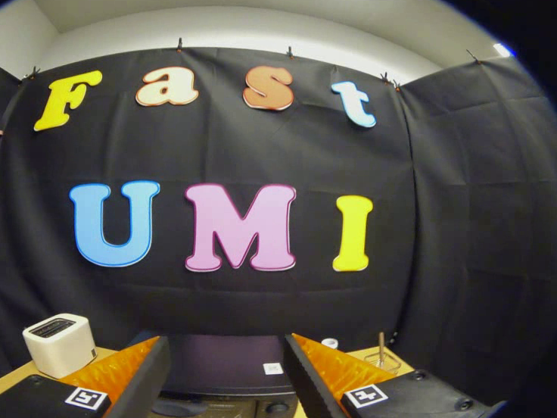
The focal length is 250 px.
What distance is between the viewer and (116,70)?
2.276 ft

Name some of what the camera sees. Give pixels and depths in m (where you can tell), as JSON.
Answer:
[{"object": "dark toaster oven", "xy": [224, 388], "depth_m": 0.267}, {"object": "stand", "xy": [381, 352]}, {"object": "small white toaster-like box", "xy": [60, 344], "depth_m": 0.324}, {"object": "small white cap", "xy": [330, 343]}]

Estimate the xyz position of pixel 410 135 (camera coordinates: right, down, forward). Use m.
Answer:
(0.641, -0.410, 1.011)

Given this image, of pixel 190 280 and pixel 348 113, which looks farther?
pixel 348 113

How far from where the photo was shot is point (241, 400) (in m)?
0.247

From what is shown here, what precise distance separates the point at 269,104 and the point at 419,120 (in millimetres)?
726

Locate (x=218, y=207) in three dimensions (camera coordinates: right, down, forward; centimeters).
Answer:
(-18.2, -0.6, 73.9)

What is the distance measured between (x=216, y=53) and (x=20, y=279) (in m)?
1.252

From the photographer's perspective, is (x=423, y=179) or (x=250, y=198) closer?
(x=250, y=198)

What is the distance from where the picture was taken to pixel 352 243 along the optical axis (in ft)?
2.784

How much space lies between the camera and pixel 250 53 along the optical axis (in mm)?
845

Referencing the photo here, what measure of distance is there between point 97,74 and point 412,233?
1512mm

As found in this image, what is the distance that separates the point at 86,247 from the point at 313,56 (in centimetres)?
129.4

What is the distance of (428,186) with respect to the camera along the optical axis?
3.089 ft

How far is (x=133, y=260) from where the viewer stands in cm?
64.8

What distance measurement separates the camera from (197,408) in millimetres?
223

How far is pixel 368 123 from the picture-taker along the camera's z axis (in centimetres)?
94.4

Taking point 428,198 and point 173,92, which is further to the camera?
point 428,198
